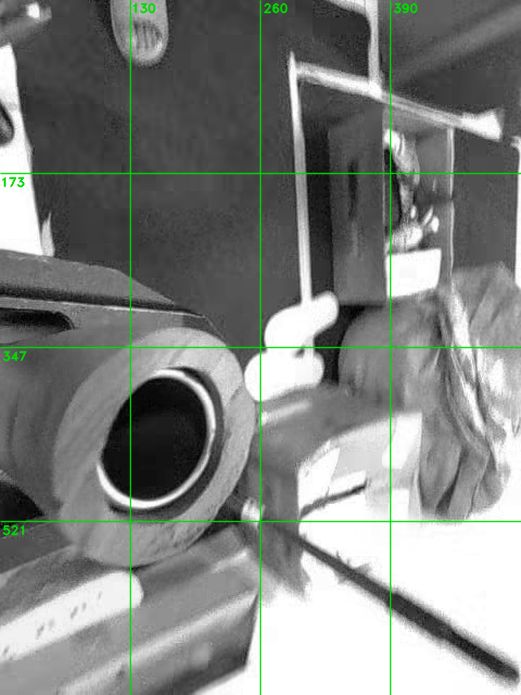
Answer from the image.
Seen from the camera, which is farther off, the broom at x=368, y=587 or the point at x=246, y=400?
The broom at x=368, y=587.
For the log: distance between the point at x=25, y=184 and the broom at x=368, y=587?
Roughly 80.8 cm.
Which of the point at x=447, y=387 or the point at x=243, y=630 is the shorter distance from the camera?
The point at x=243, y=630.
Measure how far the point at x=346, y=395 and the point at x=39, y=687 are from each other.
Roughly 81.2 cm.
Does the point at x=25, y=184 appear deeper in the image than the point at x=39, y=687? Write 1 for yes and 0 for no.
1
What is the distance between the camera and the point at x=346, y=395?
Roughly 111.3 cm.
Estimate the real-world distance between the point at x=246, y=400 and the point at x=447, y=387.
Roughly 102.2 cm.
